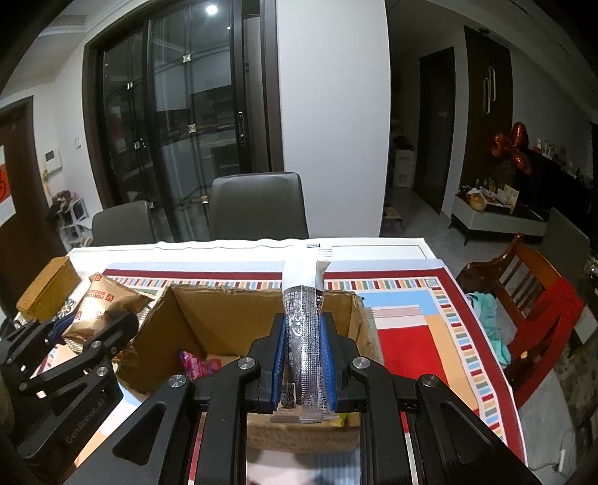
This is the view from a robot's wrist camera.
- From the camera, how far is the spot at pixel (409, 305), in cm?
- Approx. 39.9 centimetres
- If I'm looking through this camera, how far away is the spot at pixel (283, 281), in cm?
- Approx. 13.0 centimetres
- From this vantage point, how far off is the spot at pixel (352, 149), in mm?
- Approx. 1125 millimetres
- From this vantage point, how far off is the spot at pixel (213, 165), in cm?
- Approx. 130.8 centimetres
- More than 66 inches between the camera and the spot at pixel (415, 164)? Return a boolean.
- True
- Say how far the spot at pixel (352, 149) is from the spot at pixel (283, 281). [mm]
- Approx. 1191 millimetres
